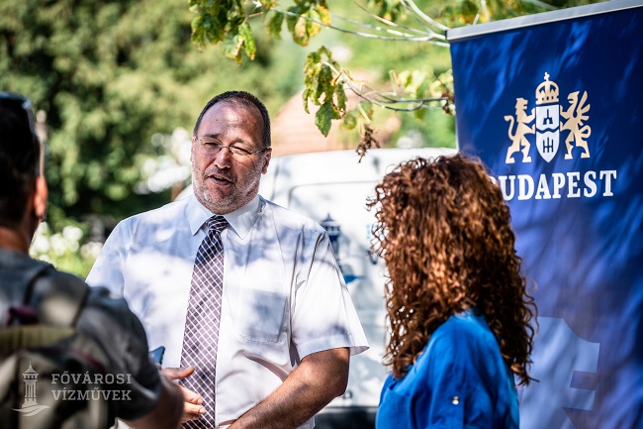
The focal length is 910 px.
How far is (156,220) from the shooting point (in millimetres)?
3645

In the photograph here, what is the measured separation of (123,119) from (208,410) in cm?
2355

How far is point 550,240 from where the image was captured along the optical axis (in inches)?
141

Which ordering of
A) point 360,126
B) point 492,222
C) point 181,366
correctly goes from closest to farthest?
point 492,222 → point 181,366 → point 360,126

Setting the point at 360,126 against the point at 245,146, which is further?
the point at 360,126

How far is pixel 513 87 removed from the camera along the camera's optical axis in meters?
3.72

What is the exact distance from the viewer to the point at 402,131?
25641 millimetres

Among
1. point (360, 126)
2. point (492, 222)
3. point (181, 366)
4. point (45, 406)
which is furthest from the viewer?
point (360, 126)

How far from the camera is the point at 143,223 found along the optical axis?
3627mm

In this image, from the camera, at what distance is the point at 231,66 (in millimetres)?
27406

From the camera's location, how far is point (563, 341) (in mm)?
3547

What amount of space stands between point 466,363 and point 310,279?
1.32 m

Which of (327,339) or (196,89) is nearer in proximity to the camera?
(327,339)

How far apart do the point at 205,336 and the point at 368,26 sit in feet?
7.42

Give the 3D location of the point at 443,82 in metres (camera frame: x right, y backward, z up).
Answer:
(0.80, -5.93, 0.86)

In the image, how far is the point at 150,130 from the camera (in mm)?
26469

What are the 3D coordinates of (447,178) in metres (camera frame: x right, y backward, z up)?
(0.34, -2.45, 0.10)

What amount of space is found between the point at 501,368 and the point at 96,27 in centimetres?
2492

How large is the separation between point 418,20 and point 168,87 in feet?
68.8

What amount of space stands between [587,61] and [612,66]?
4.2 inches

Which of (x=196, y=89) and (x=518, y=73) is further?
(x=196, y=89)

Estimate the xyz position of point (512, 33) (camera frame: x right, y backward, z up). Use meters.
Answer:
(0.79, -3.76, 0.75)

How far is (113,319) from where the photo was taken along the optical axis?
1.99 m
